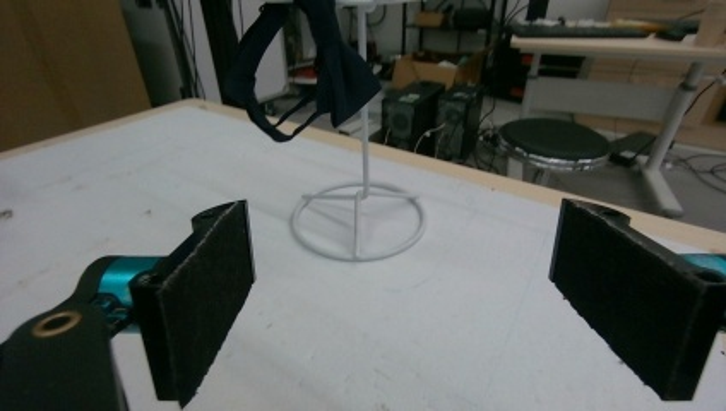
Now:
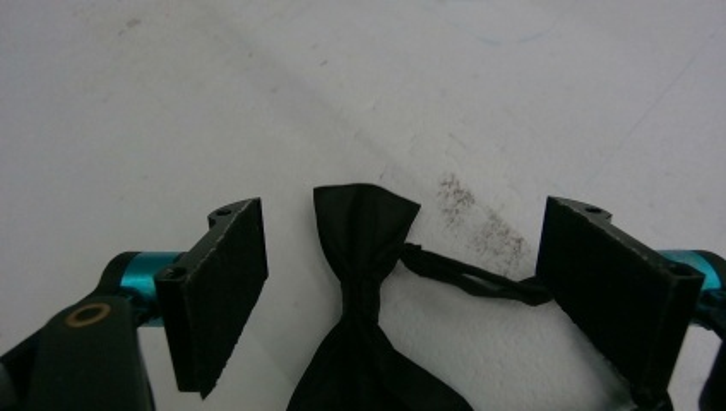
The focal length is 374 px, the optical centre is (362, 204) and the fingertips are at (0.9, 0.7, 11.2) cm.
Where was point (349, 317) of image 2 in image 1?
out of view
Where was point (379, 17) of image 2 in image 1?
[309, 283]
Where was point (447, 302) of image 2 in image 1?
out of view
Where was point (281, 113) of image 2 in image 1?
[235, 376]
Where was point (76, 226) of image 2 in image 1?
out of view
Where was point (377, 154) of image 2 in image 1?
[319, 398]
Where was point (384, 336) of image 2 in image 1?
out of view
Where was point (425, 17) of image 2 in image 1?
[343, 279]
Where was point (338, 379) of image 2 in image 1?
out of view
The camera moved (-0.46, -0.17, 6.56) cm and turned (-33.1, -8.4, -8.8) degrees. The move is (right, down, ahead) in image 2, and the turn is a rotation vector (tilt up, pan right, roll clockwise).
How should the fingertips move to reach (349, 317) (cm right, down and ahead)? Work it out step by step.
In image 1: out of view, so can't triangulate
Depth by eye ~ 14.5 cm
Right of the camera = (x - centre x) * depth / focal length = (349 - 362) * 14.5 / 374 = -0.5 cm
Down from the camera = (y - centre y) * depth / focal length = (317 - 204) * 14.5 / 374 = 4.4 cm
Offset = (right, down, depth) - fingertips = (-0.5, 4.4, 14.5) - (0.9, 0.7, 11.2) = (-1.4, 3.7, 3.3) cm
Between the fingers? no
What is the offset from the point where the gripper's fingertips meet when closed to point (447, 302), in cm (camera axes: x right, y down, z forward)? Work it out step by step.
In image 1: out of view, so can't triangulate
Depth by eye ~ 15.6 cm
Right of the camera = (x - centre x) * depth / focal length = (447 - 362) * 15.6 / 374 = 3.5 cm
Down from the camera = (y - centre y) * depth / focal length = (302 - 204) * 15.6 / 374 = 4.1 cm
Offset = (right, down, depth) - fingertips = (3.5, 4.1, 15.6) - (0.9, 0.7, 11.2) = (2.6, 3.4, 4.4) cm
Between the fingers? no
